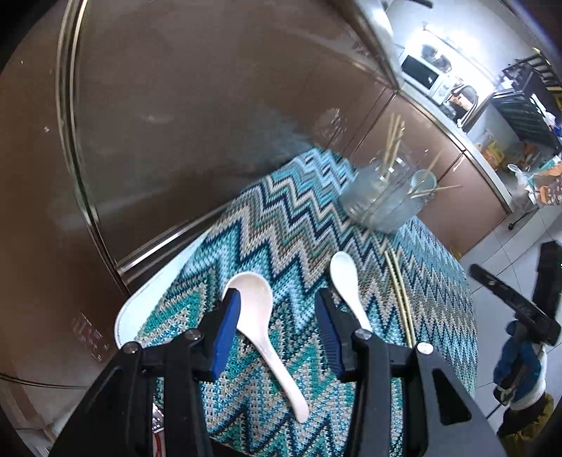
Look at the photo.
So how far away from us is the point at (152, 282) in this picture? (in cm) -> Close to 17.5 cm.
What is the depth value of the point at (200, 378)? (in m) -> Its depth is about 0.061 m.
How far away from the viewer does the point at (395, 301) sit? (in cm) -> I'd say 27.6 cm.
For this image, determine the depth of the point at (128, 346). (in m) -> It's 0.062 m away.
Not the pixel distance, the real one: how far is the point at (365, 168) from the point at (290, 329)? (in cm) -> Roughly 26.0 cm.
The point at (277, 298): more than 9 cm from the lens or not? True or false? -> True.
